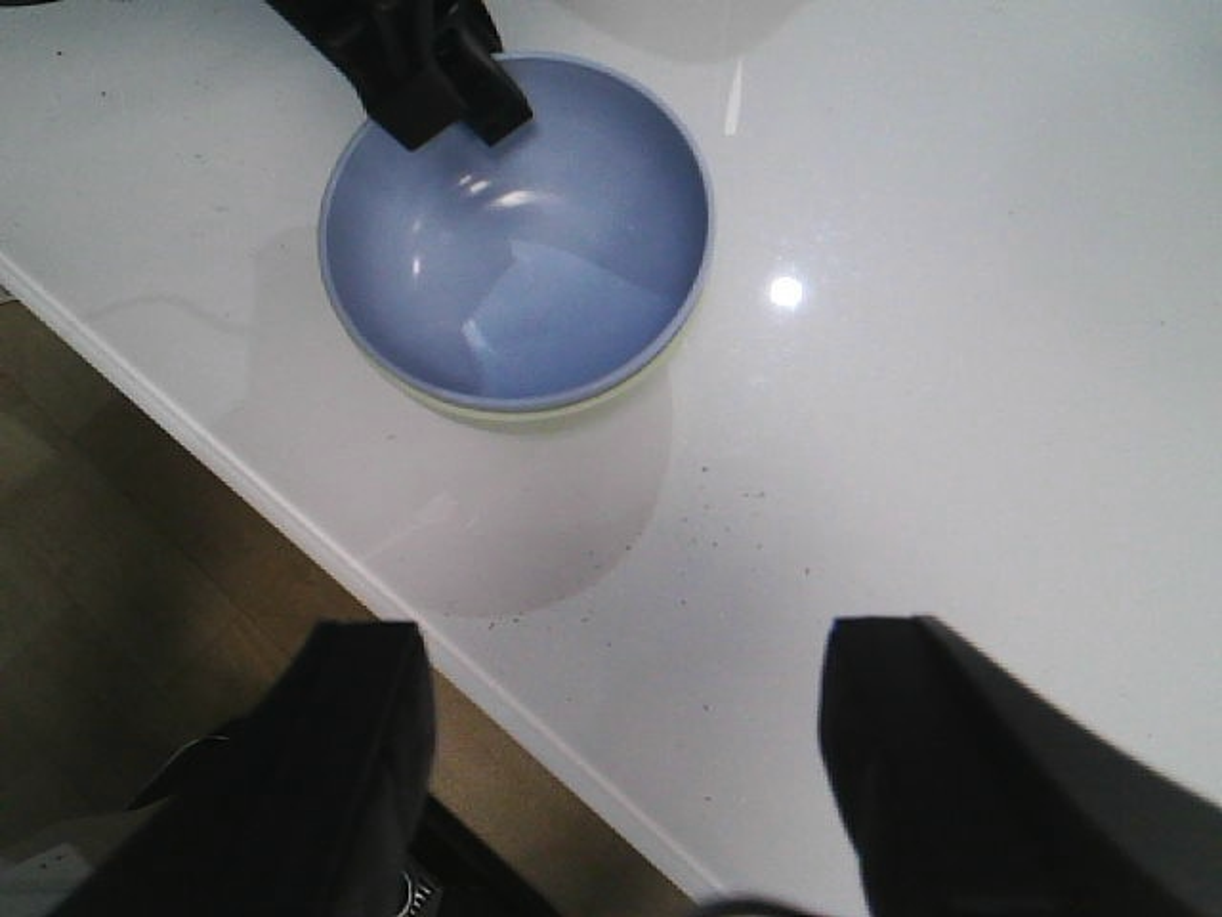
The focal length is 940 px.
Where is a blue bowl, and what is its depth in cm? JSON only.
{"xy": [516, 276], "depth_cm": 37.6}
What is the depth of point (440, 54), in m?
0.31
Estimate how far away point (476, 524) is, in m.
0.35
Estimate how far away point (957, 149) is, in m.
0.42
